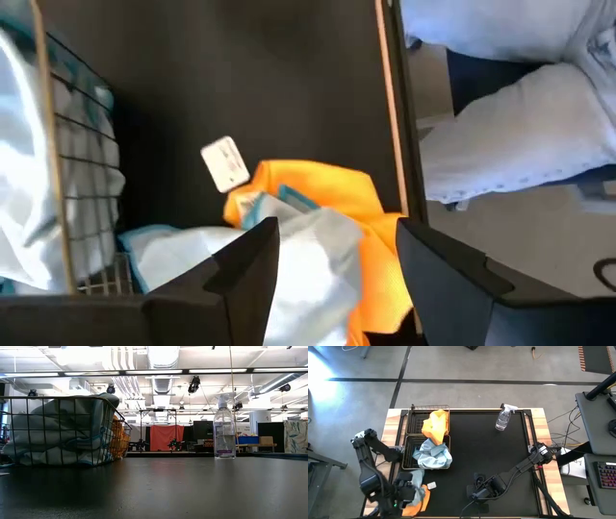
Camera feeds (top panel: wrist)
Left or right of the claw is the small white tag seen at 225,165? For the small white tag seen at 225,165, it's left.
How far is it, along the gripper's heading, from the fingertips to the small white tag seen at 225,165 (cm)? Approx. 20.7 centimetres.
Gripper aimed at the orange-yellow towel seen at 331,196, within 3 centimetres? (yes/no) no
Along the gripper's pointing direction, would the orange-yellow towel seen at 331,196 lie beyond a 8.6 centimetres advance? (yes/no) yes
